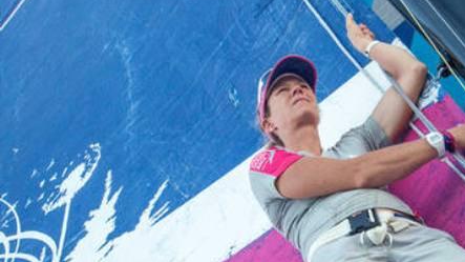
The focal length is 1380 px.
Would a 0.3 m slot accommodate the red baseball cap widthwise? Answer: Yes
How far does the red baseball cap lie from the point of view of this shot? Report lengths in meters. Answer in a sentence. Answer: Judging by eye, the red baseball cap is 4.34 m from the camera.
